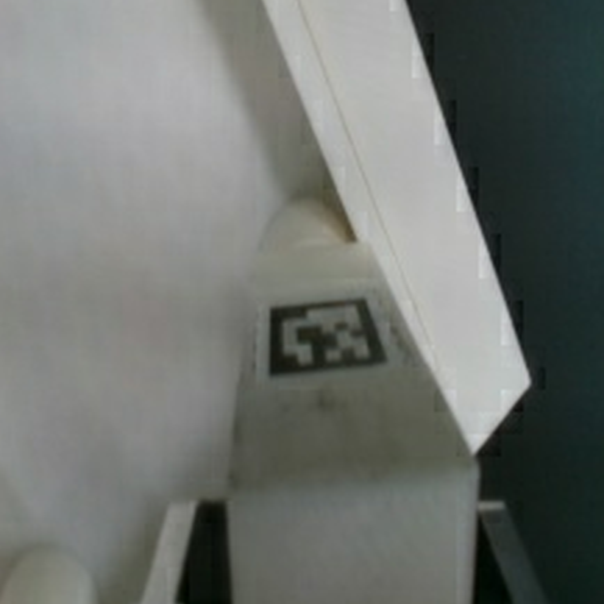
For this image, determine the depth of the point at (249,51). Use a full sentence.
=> The point at (249,51) lies at roughly 5.1 in from the camera.
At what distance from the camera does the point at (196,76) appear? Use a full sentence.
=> Along the camera's viewing axis, the point at (196,76) is 5.1 in out.
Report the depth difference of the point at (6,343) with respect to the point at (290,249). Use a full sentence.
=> In this image, the point at (6,343) is behind the point at (290,249) by roughly 1.1 in.
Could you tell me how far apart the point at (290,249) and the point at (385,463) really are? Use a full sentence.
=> In the real scene, the point at (290,249) and the point at (385,463) are separated by 2.3 in, point to point.
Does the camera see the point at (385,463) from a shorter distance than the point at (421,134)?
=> yes
